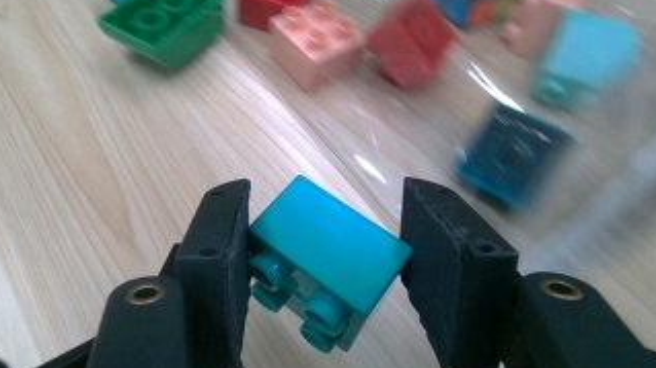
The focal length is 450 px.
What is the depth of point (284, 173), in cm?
18.0
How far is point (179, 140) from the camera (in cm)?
18.5
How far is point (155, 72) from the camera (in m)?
0.204
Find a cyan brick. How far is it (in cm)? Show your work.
Location: (328, 245)
Opposite edges: (253, 224), (375, 305)
Size in pixels = sqrt((375 - 253)^2 + (305 - 224)^2) = 146 px
True size ≈ 2.9 cm
Distance from the camera = focal length * true size / size in pixels = 450 * 2.9 / 146 = 8.9 cm
